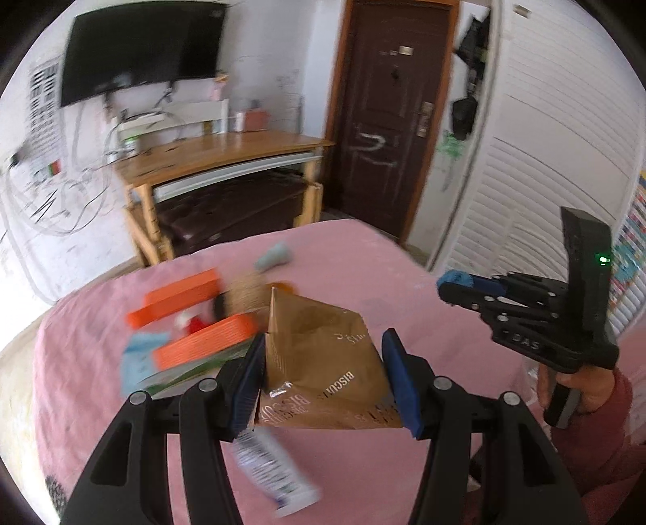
<question>What depth would a depth sensor at the camera report for the dark door @ (387,120)?
(1) 234.3 cm (2) 152.1 cm</question>
<answer>2</answer>
<question>What depth would a depth sensor at the camera report for the crumpled brown biscuit wrapper @ (323,372)?
(1) 8.9 cm (2) 4.5 cm</question>
<answer>1</answer>
<question>What depth would a depth sensor at the camera report for the blue cloth @ (458,278)?
(1) 19.9 cm (2) 40.4 cm (3) 57.7 cm (4) 28.3 cm</question>
<answer>1</answer>
<question>What depth would a depth sensor at the camera report for the surface at (391,148)?
(1) 161.9 cm (2) 78.8 cm</question>
<answer>1</answer>
<question>What depth would a depth sensor at the camera report for the surface at (152,218)?
(1) 77.4 cm (2) 154.3 cm (3) 38.8 cm (4) 307.8 cm</question>
<answer>1</answer>
<question>What depth would a depth sensor at the camera report for the surface at (199,152)?
(1) 92.7 cm (2) 45.1 cm</question>
<answer>1</answer>
<question>How much further from the lens than the surface at (353,138) is the surface at (364,221)?
(1) 18.7 cm (2) 31.1 cm</question>
<answer>2</answer>
<question>Which is farther out, the surface at (235,113) or the surface at (497,142)?
(1) the surface at (497,142) (2) the surface at (235,113)</question>
<answer>2</answer>
